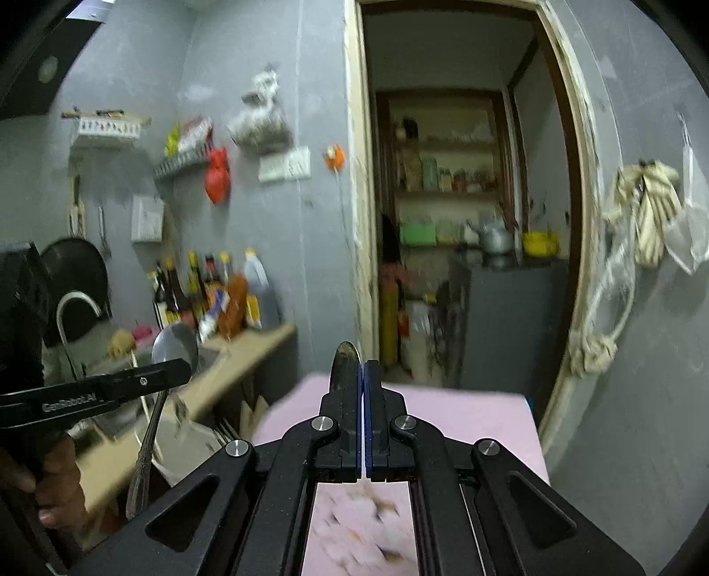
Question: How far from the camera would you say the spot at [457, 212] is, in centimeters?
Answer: Around 186.9 cm.

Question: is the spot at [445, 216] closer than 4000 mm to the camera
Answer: Yes.

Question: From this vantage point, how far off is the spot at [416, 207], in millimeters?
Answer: Around 1931 mm.

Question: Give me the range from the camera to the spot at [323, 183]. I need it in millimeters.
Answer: Around 718 mm.

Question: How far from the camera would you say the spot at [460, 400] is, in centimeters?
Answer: Around 46.5 cm.

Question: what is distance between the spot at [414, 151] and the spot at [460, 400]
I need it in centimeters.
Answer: Around 183.6 cm.

